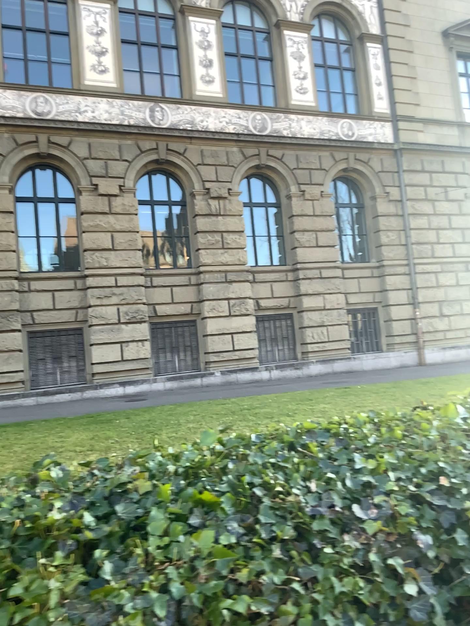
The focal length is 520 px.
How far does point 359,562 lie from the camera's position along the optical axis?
1245mm

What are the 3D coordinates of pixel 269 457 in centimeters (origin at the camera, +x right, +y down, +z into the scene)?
(11, 46, 159)

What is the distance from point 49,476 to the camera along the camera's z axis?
1.51 meters

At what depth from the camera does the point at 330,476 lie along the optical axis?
1499 millimetres

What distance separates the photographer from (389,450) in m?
1.67

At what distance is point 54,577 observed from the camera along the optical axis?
3.66 feet

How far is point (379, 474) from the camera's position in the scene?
1520 mm

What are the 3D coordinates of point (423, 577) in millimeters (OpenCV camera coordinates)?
(461, 659, 1261)

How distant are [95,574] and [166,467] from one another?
0.47m

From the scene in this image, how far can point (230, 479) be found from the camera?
1472mm

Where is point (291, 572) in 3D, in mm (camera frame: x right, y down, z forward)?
(132, 611, 1190)

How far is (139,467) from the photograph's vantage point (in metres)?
1.64

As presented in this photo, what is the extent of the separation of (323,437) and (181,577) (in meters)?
0.76

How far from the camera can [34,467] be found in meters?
1.62

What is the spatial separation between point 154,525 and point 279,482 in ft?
1.21
